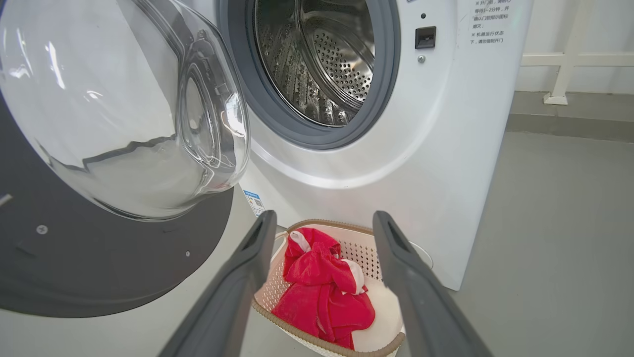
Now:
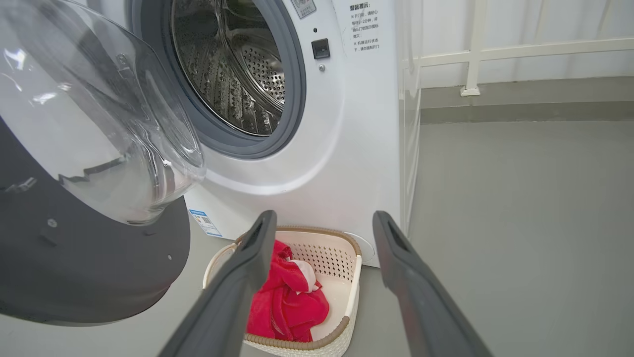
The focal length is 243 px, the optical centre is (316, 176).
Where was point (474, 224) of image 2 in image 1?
[548, 253]
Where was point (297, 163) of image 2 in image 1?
[365, 159]
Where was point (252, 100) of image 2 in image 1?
[317, 87]
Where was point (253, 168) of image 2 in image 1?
[316, 159]
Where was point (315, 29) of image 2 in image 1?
[423, 15]
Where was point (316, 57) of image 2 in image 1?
[417, 47]
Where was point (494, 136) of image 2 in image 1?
[580, 154]
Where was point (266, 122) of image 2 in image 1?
[328, 111]
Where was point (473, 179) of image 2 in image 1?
[550, 201]
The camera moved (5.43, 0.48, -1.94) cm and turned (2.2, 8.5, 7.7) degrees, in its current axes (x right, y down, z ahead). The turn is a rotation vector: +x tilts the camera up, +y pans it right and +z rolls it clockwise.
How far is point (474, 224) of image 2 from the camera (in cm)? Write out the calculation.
In image 1: (548, 253)
Lens distortion: too large to triangulate
Depth ≈ 58.9 cm
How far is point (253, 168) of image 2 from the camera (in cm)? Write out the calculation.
In image 1: (316, 159)
Lens distortion: small
Without the rotation = (316, 159) rotated by (-2.2, -8.5, -7.7) degrees = (278, 171)
Shift in x = 278 - 253 = 25 px
Pixels from centre = 278 - 316 = -38 px
Depth = (focal length × move right - pixels from centre × move ahead) / shift = (243 × 5.43 - (-38) × (-1.94)) / 25 = (1319.49 - 73.72) / 25 = 1245.77 / 25 = 49.8 cm
